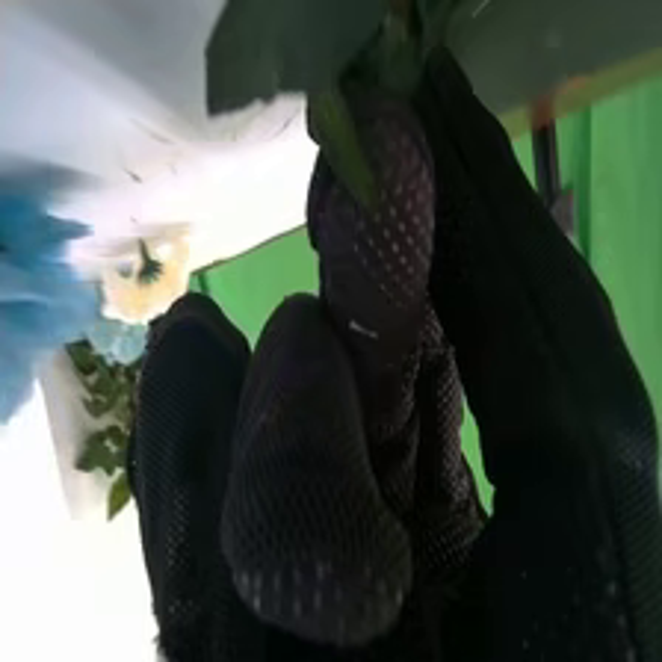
**Question:** What's the depth of the spot at (548,155) in this frame? I need it in feet. Digits only.
**Answer:** 1

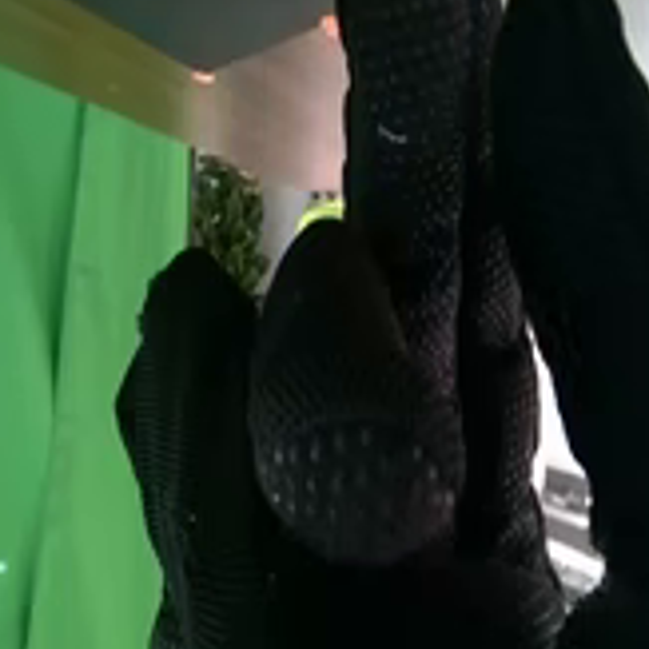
**Question:** What's the depth of the spot at (1,639) in this frame? I need it in feet. Digits only.
**Answer:** 3

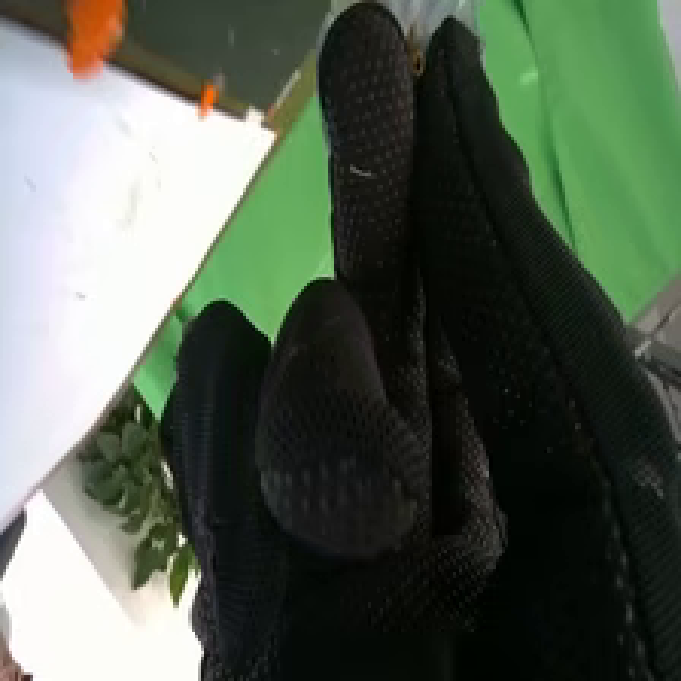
**Question:** What's the depth of the spot at (655,272) in this frame? I need it in feet. Digits only.
**Answer:** 4

